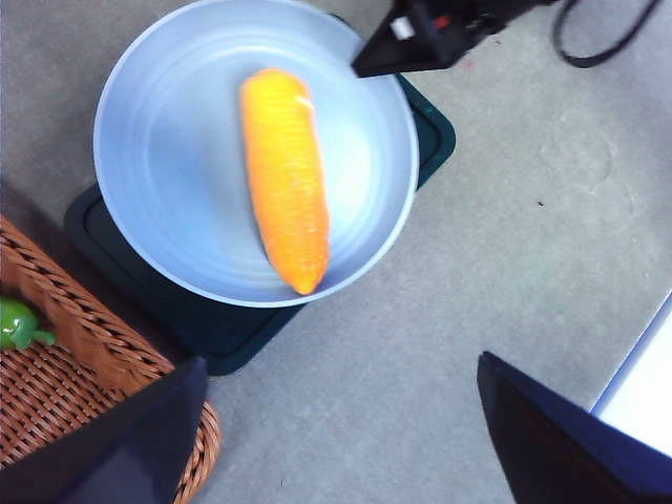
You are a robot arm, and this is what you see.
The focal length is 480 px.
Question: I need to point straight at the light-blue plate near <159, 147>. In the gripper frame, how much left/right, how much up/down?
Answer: Left 12.6 cm / up 2.4 cm

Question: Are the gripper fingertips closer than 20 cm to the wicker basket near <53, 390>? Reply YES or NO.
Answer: NO

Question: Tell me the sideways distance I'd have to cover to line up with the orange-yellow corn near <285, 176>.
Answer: Left 3.7 cm

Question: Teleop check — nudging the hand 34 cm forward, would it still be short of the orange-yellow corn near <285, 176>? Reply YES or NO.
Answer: NO

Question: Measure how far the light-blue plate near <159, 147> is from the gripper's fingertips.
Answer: 25.8 cm

